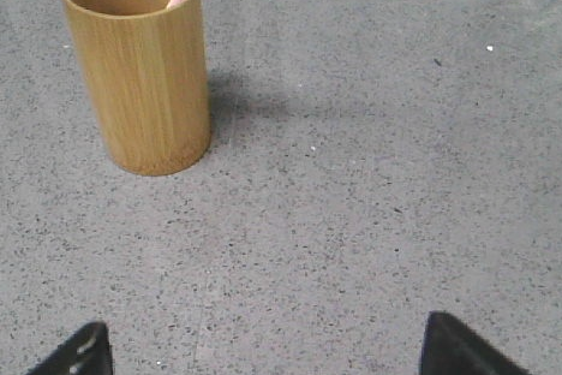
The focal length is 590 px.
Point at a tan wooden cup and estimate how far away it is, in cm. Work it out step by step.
Location: (139, 48)
Opposite edges: (84, 76), (203, 42)
Size in pixels = √((203 − 84)² + (76 − 42)²) = 124 px
Actual size ≈ 7.6 cm
Depth = focal length × actual size ÷ size in pixels = 590 × 7.6 ÷ 124 = 36.2 cm
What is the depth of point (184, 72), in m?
0.360
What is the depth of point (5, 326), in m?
0.343
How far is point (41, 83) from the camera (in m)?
0.483
